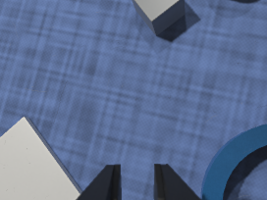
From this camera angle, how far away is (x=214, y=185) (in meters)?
0.170

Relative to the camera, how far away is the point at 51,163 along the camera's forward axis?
21.1cm

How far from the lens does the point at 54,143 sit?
0.219m

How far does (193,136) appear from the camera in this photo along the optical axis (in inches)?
7.90

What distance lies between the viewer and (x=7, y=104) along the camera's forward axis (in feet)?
0.761

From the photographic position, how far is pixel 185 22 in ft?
0.704
